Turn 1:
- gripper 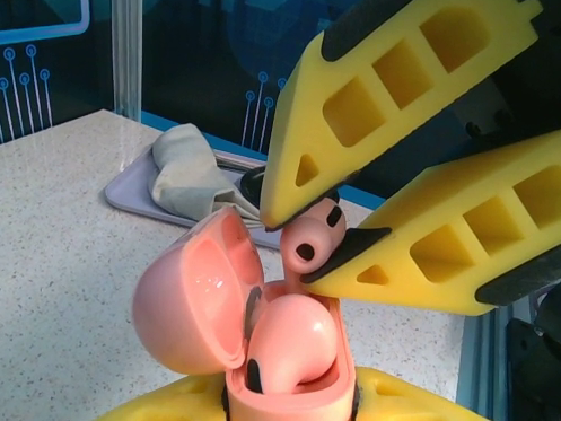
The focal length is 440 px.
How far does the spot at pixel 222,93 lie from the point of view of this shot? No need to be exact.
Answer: 32 inches
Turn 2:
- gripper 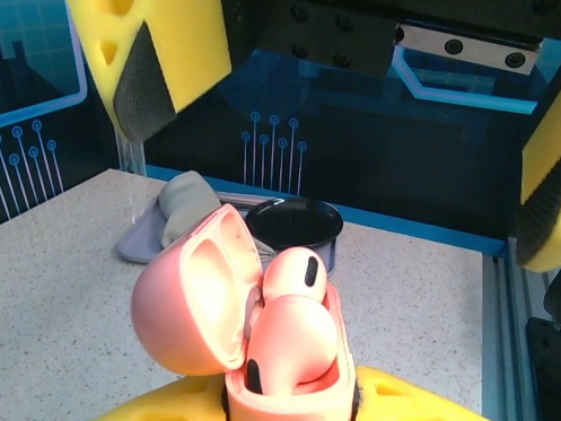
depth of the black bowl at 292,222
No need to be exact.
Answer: 27 inches
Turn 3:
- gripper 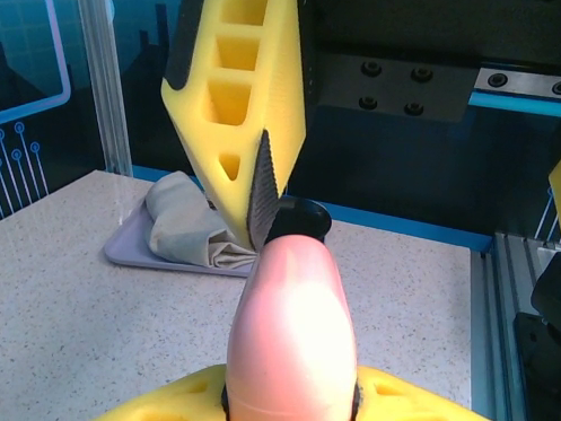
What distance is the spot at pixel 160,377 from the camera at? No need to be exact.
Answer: 17 inches
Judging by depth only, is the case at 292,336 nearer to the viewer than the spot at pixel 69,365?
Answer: yes
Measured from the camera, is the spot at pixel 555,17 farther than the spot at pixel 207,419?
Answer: yes
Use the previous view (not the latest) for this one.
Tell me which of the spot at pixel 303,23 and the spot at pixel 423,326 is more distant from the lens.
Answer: the spot at pixel 423,326
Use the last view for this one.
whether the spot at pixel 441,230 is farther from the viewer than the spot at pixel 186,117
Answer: yes
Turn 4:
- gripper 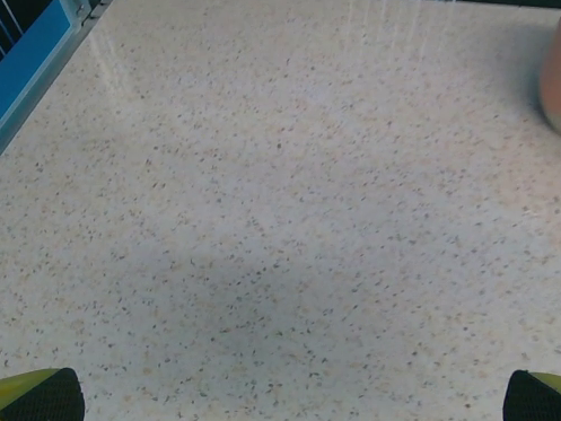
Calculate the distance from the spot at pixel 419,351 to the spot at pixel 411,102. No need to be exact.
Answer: 9 inches
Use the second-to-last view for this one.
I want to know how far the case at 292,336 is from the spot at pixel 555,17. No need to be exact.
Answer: 4 inches
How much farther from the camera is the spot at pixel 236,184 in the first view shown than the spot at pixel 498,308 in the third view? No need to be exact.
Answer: 5 inches
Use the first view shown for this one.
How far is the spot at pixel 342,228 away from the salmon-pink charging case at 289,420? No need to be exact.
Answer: 2 inches
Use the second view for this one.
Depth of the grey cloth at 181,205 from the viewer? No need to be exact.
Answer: 26 inches
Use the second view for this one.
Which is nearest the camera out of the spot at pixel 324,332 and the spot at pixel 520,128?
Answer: the spot at pixel 324,332
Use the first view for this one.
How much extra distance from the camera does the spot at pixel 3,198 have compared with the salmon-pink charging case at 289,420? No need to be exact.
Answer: 20 inches
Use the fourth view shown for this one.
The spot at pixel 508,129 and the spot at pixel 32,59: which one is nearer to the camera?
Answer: the spot at pixel 508,129
